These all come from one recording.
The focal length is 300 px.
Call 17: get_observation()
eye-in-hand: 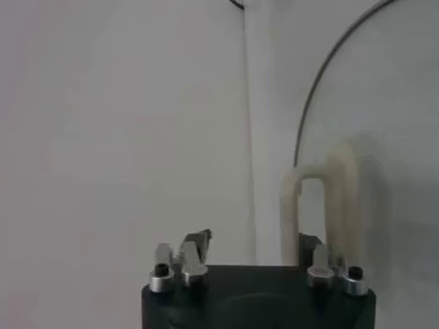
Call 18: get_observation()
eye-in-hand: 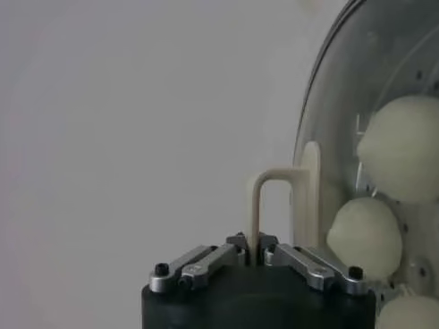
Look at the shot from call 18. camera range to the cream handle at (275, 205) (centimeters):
52
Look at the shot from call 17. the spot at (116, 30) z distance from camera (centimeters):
54
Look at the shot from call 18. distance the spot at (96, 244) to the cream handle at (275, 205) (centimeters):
32
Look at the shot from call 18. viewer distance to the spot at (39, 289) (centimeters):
51
